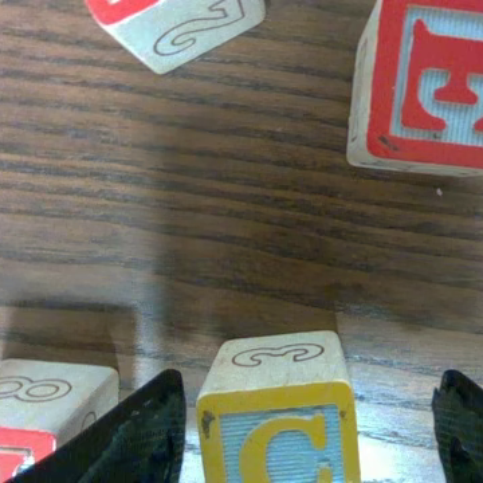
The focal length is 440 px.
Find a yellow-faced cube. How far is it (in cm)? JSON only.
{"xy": [274, 407], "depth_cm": 8.0}
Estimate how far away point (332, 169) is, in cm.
10.6
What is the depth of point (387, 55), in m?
0.074
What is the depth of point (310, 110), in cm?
10.4
